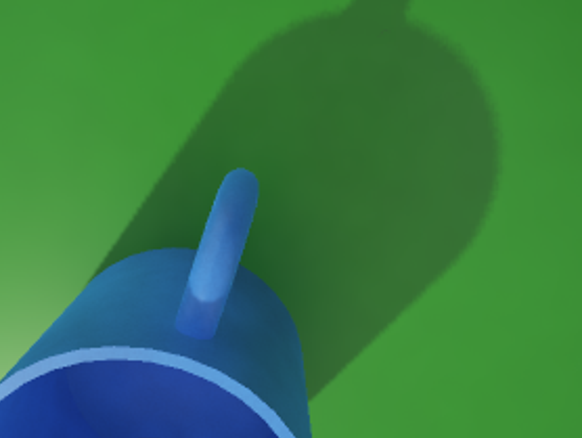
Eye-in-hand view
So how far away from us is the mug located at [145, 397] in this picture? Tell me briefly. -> Depth: 22 cm.
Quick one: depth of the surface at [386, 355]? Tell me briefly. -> Its depth is about 22 cm.
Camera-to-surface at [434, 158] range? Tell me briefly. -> 21 cm.
